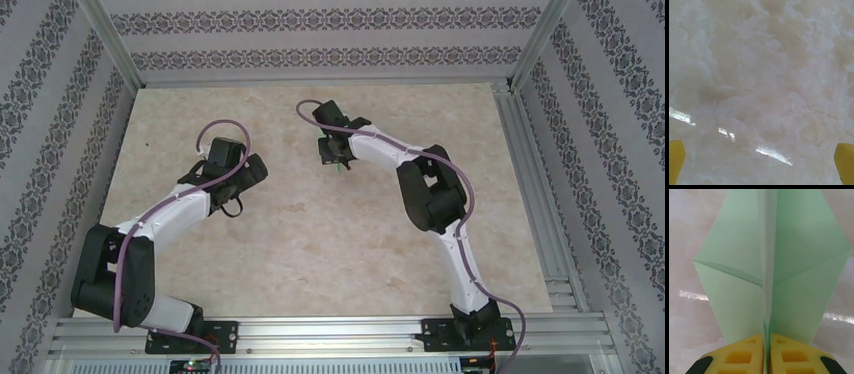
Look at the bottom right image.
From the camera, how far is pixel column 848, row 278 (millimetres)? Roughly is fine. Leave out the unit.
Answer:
100
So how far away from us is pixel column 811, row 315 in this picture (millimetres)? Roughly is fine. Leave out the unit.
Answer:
99
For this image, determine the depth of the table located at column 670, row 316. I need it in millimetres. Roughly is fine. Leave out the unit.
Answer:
104
